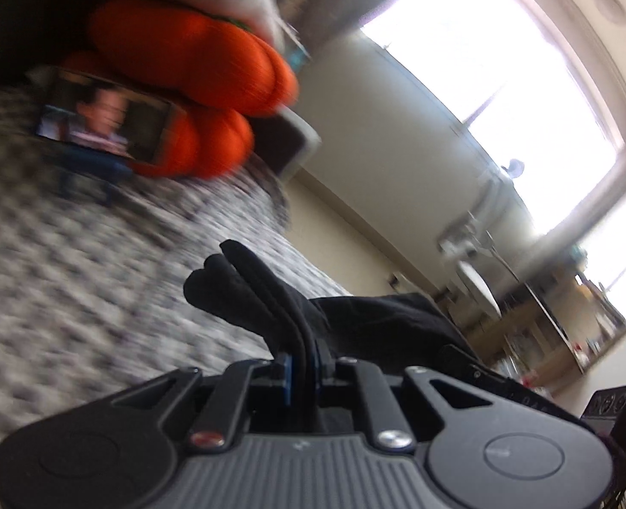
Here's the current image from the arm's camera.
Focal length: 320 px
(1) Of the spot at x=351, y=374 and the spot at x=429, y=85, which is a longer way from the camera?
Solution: That's the spot at x=429, y=85.
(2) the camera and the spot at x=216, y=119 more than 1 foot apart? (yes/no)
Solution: Yes.
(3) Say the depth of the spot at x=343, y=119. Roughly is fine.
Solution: Close to 7 feet.
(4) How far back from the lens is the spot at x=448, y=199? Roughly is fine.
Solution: Somewhere near 7 feet.
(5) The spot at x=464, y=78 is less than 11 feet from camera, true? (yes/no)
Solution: Yes.
